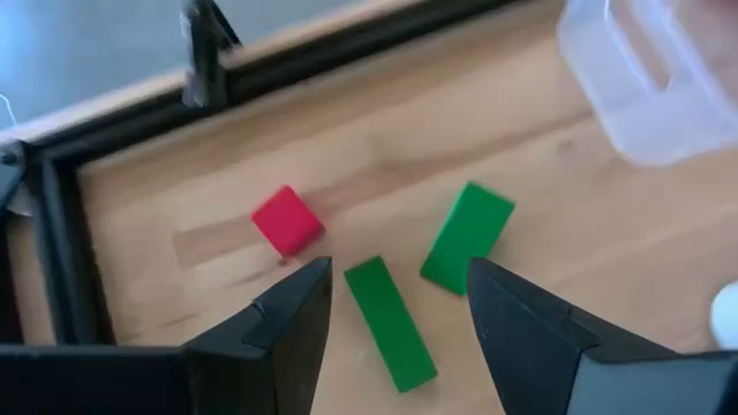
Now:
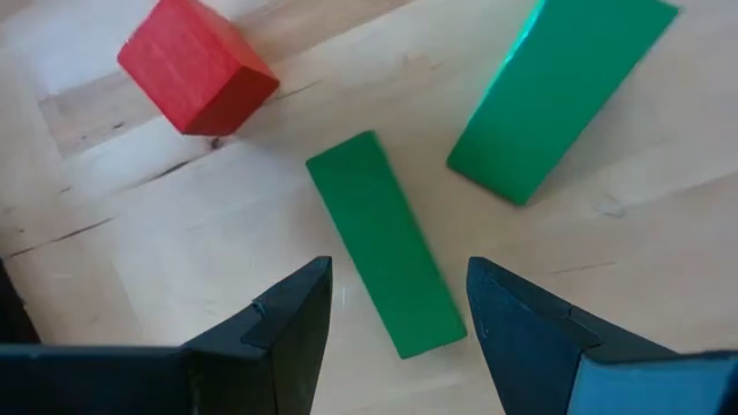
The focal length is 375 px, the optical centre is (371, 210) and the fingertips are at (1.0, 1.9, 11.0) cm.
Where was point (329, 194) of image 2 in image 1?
[357, 289]
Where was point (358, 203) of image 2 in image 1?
[373, 295]
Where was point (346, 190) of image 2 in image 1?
[367, 287]
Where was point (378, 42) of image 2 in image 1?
[380, 209]
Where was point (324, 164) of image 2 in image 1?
[355, 272]
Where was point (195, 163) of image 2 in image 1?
[270, 274]
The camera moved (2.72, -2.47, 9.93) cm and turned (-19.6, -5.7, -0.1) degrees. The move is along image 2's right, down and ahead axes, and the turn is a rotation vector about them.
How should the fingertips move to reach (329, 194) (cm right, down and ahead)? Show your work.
Match in image 1: (357, 289)
Lens distortion: small
Corrected for the turn = (357, 289) rotated by (19.6, 5.7, 0.1) degrees = (395, 159)
Parallax in x = 395 - 329 = 66 px
Pixels from centre = 395 - 371 = 24 px
Depth = (focal length · move right - pixels from centre · move ahead) / parallax = (375 · 2.72 - 24 · 9.93) / 66 = (1020 - 238.32) / 66 = 781.68 / 66 = 11.8 cm
Right of the camera = (x - centre x) · depth / focal length = (329 - 371) · 11.8 / 375 = -1.3 cm
Down from the camera = (y - centre y) · depth / focal length = (194 - 210) · 11.8 / 375 = -0.5 cm
Offset = (right, down, depth) - fingertips = (-1.3, -0.5, 11.8) - (1.0, 1.9, 11.0) = (-2.3, -2.4, 0.8) cm
If I closed now, would that point be between the fingertips? no
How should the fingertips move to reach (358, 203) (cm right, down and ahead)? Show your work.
Match in image 1: (373, 295)
Lens distortion: small
Corrected for the turn = (373, 295) rotated by (19.6, 5.7, 0.1) degrees = (410, 165)
Parallax in x = 410 - 358 = 52 px
Pixels from centre = 410 - 371 = 39 px
Depth = (focal length · move right - pixels from centre · move ahead) / parallax = (375 · 2.72 - 39 · 9.93) / 52 = (1020 - 387.27) / 52 = 632.73 / 52 = 12.2 cm
Right of the camera = (x - centre x) · depth / focal length = (358 - 371) · 12.2 / 375 = -0.4 cm
Down from the camera = (y - centre y) · depth / focal length = (203 - 210) · 12.2 / 375 = -0.2 cm
Offset = (right, down, depth) - fingertips = (-0.4, -0.2, 12.2) - (1.0, 1.9, 11.0) = (-1.4, -2.1, 1.2) cm
If I closed now, would that point be between the fingertips? no
